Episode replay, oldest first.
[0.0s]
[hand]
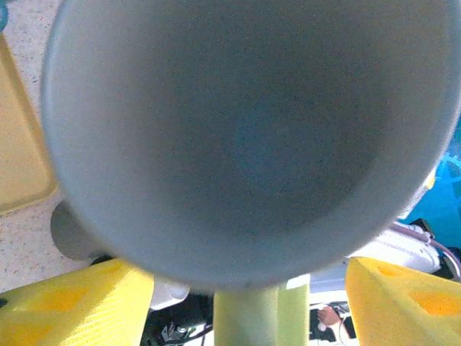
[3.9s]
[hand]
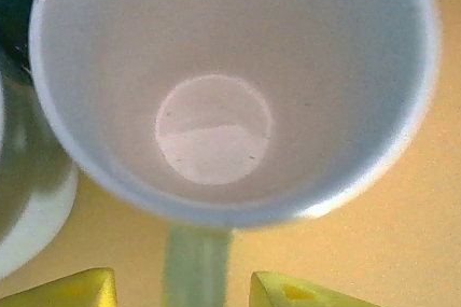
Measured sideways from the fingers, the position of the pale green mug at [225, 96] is 2 cm right.
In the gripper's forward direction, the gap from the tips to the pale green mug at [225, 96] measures 10 cm.
